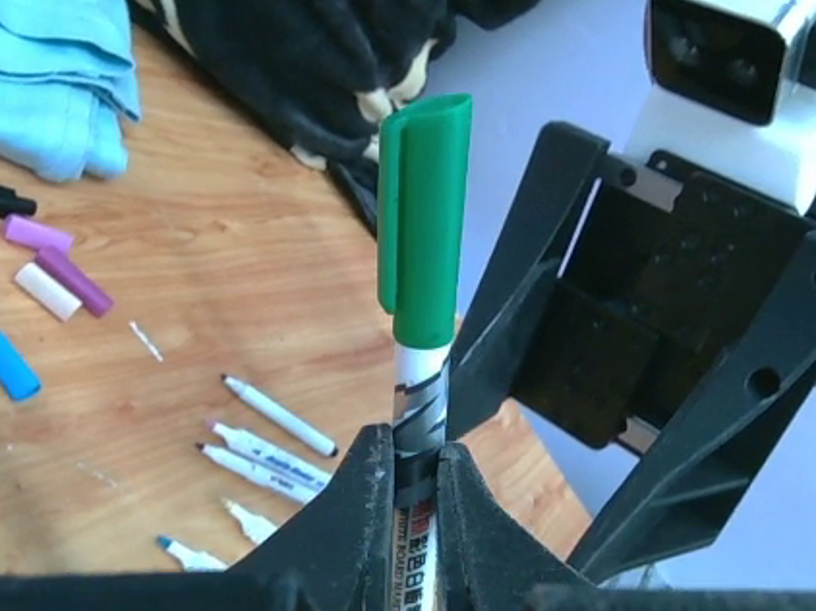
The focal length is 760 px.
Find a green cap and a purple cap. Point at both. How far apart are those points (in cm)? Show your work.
Green cap: pixel (424, 138), depth ≈ 11.4 cm
Purple cap: pixel (51, 260), depth ≈ 36.6 cm
Offset in the image plane ≈ 18.2 cm
Depth offset = 36.6 - 11.4 = 25.2 cm
Total distance = √(offset in the image plane² + depth offset²) = √(18.2² + 25.2²) = 31.1 cm
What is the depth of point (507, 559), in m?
0.087
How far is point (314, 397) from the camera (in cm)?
48.3
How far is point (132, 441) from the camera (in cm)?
35.8
